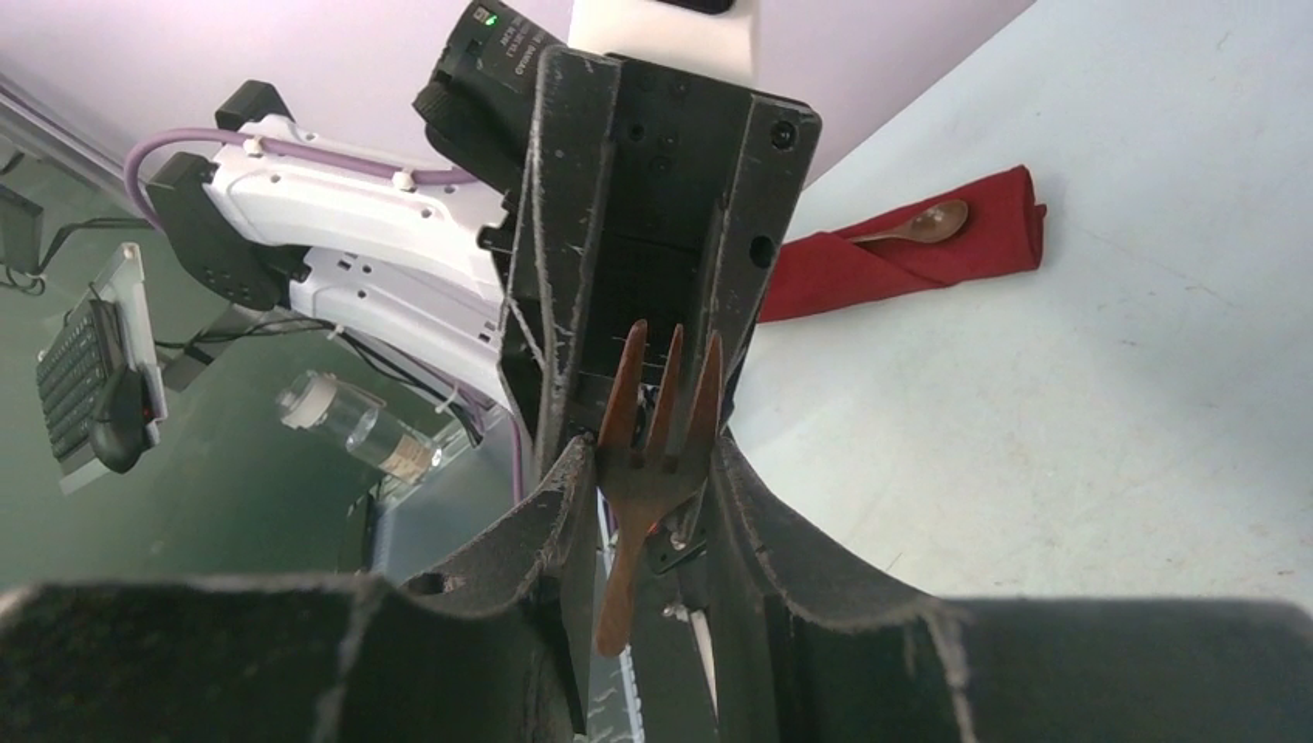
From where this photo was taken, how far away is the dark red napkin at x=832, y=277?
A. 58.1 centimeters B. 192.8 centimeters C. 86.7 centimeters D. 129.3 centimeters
A.

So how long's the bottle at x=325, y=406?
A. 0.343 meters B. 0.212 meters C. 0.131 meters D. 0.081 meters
B.

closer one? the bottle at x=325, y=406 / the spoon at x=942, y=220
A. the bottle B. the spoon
B.

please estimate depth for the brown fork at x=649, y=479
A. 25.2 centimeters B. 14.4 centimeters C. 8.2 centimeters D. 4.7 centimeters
B.

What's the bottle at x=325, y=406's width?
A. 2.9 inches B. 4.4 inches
A.

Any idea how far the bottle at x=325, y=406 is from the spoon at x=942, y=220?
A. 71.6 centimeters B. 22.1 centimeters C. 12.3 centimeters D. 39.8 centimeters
A.

